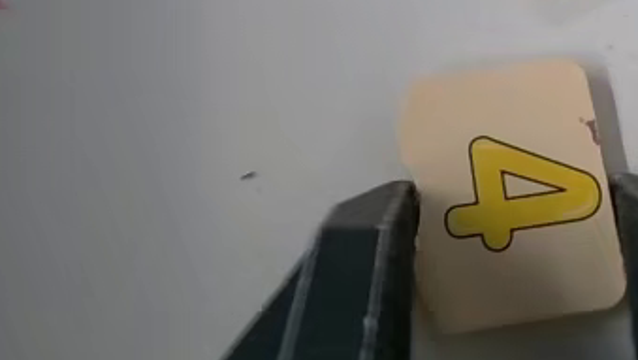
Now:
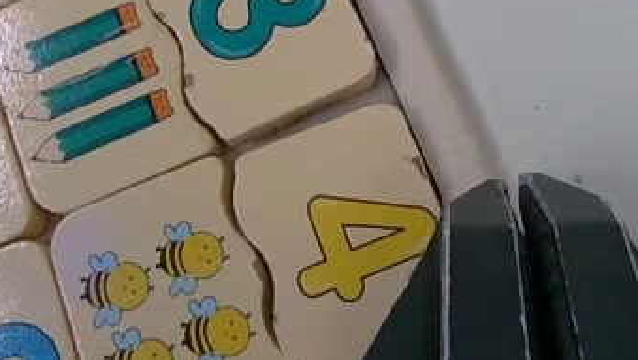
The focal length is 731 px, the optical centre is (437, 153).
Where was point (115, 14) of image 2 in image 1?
out of view
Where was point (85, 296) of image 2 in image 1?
out of view
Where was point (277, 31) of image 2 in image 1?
out of view
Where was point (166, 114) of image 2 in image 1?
out of view
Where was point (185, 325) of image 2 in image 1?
out of view
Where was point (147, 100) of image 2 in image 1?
out of view
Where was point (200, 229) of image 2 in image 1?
out of view
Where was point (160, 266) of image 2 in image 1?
out of view
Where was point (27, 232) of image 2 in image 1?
out of view
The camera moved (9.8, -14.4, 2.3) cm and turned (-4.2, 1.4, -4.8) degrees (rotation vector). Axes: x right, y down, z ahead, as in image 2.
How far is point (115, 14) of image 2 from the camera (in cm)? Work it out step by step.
Same point in image 1: out of view, so can't triangulate
Estimated depth ≈ 11.3 cm
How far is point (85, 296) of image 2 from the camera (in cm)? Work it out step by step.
Same point in image 1: out of view, so can't triangulate
Estimated depth ≈ 10.4 cm
